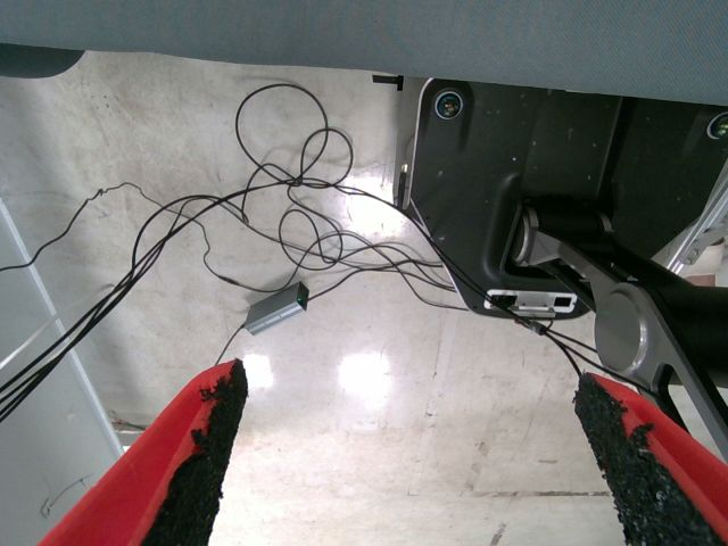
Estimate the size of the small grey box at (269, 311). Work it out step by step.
Real size ≈ 23.4 cm
Edge pixels: (242, 325), (309, 291)
Size in the image = √((309 − 242)² + (325 − 291)²) = 75 px
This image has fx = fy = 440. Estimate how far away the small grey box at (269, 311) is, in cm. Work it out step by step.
Depth = focal length × real size / size in the image = 440 × 23.4 / 75 = 137.3 cm
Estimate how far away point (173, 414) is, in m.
0.076
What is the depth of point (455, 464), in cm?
208.6
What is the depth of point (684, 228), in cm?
92.4
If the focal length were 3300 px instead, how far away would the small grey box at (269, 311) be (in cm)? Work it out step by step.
Depth = focal length × real size / size in the image = 3300 × 23.4 / 75 = 1029.6 cm
